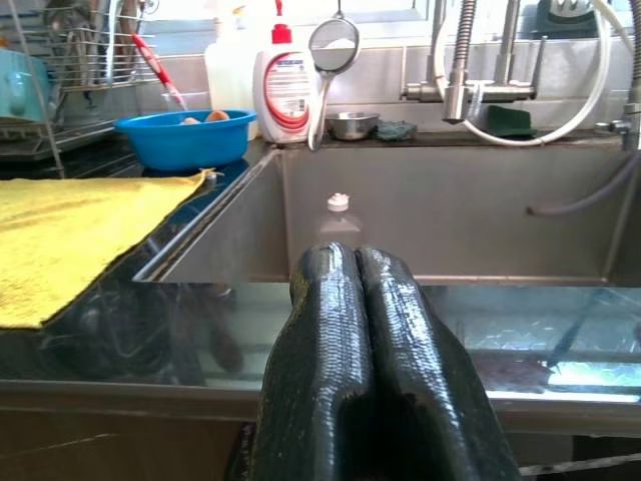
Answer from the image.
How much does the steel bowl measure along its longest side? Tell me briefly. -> The estimate for the length of the steel bowl is 7.5 cm.
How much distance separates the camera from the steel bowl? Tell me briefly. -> Relative to the camera, the steel bowl sits at a depth of 59.3 cm.
